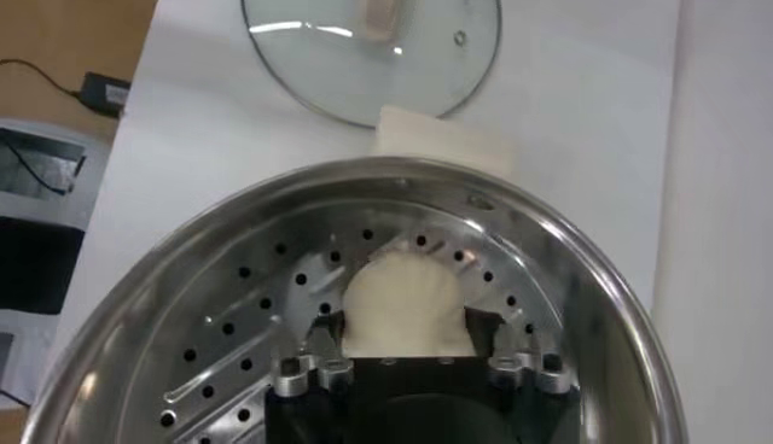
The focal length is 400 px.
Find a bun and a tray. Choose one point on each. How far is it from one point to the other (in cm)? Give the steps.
Bun: pixel (405, 296), depth ≈ 23.6 cm
Tray: pixel (243, 314), depth ≈ 24.3 cm
Gap in the image plane ≈ 10.0 cm
Depth gap = 24.3 - 23.6 = 0.7 cm
Straight-line distance = √(gap in the image plane² + depth gap²) = √(10.0² + 0.7²) = 10.0 cm
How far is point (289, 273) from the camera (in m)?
0.259
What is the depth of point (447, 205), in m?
0.258
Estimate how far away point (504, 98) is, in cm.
45.0
